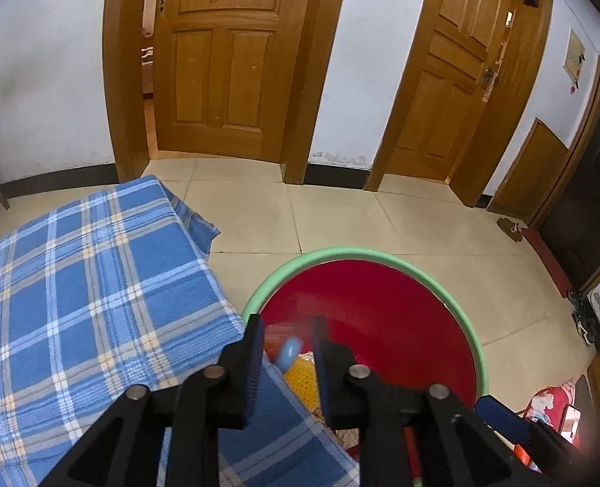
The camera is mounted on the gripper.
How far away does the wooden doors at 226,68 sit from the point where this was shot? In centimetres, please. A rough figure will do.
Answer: 108
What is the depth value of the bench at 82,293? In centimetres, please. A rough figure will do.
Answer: 16
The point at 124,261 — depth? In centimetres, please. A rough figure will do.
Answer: 19
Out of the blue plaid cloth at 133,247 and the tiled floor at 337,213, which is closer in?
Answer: blue plaid cloth
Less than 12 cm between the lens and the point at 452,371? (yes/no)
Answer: No.
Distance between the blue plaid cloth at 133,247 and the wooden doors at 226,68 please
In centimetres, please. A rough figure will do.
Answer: 127
